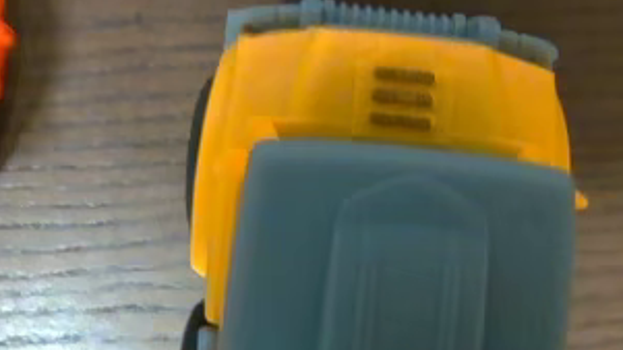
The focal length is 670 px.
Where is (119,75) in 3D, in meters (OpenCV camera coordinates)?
(-0.038, -0.019, 0.137)

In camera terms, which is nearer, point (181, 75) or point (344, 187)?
point (344, 187)

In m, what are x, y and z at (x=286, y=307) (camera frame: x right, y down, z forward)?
(-0.003, 0.015, 0.074)

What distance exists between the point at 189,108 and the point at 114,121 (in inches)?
0.60

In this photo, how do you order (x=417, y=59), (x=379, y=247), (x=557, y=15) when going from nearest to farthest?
(x=379, y=247) < (x=417, y=59) < (x=557, y=15)

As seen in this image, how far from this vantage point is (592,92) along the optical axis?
0.135m

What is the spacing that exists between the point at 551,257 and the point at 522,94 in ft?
0.097

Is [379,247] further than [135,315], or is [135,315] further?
[135,315]

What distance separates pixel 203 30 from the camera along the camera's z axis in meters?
0.136

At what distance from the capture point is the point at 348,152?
7.5 centimetres

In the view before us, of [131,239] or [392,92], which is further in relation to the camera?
[131,239]

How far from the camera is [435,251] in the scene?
0.073 meters

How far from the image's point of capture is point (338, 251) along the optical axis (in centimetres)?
7.3

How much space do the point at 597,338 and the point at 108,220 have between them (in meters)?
0.107

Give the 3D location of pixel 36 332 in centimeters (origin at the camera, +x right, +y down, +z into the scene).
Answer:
(-5.8, 3.4, 14.3)

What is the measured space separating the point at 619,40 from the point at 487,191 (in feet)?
0.259

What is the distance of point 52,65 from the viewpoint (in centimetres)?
13.7

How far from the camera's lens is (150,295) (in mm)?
142

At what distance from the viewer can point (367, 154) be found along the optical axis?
0.247 feet

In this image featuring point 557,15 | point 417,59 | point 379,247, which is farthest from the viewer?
point 557,15

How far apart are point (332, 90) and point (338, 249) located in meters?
0.027

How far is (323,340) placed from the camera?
7.3cm
